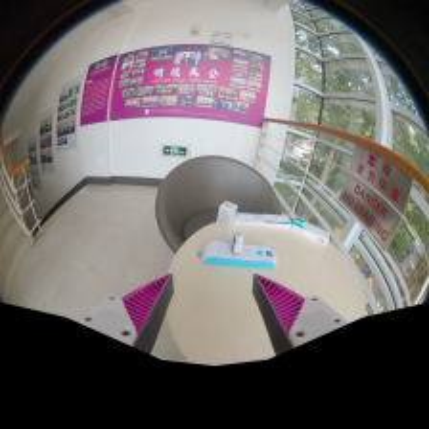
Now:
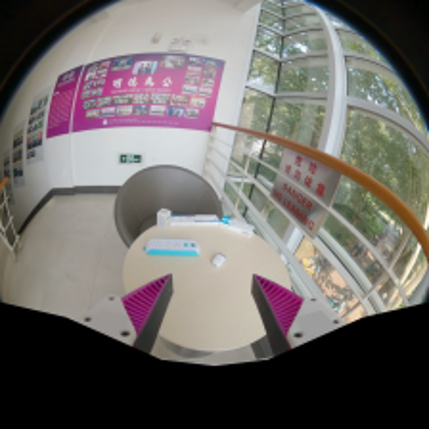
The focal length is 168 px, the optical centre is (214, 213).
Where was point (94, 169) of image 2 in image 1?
[134, 159]
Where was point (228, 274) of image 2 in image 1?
[310, 294]
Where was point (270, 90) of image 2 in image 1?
[318, 90]
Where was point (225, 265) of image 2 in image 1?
[305, 281]
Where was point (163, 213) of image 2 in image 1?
[228, 208]
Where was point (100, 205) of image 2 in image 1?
[139, 197]
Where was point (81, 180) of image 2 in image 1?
[119, 171]
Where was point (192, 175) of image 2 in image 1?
[248, 169]
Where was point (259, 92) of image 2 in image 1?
[307, 91]
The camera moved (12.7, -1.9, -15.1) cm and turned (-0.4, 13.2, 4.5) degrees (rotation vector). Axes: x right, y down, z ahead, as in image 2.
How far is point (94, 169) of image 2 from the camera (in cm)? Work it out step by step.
Match in image 1: (134, 159)
Lens distortion: too large to triangulate
Estimated depth ≈ 199.0 cm
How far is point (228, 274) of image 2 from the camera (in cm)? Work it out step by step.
Match in image 1: (310, 294)
Lens distortion: too large to triangulate
Estimated depth ≈ 54.0 cm
